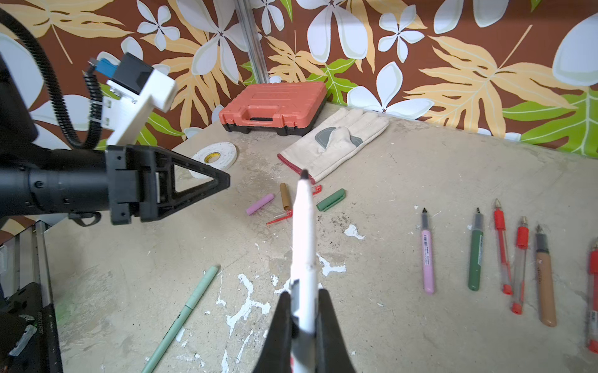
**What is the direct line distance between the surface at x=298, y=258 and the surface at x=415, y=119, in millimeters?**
The surface at x=298, y=258 and the surface at x=415, y=119 sit about 572 mm from each other.

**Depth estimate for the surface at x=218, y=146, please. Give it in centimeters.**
The camera is separated from the surface at x=218, y=146 by 55.1 cm.

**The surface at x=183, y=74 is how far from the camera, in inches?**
The surface at x=183, y=74 has a depth from the camera of 24.0 in.

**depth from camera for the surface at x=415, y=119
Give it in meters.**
The camera sees the surface at x=415, y=119 at a depth of 0.529 m.

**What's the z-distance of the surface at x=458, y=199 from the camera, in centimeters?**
The distance from the camera to the surface at x=458, y=199 is 33.6 cm.

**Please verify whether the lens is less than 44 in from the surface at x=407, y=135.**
Yes.

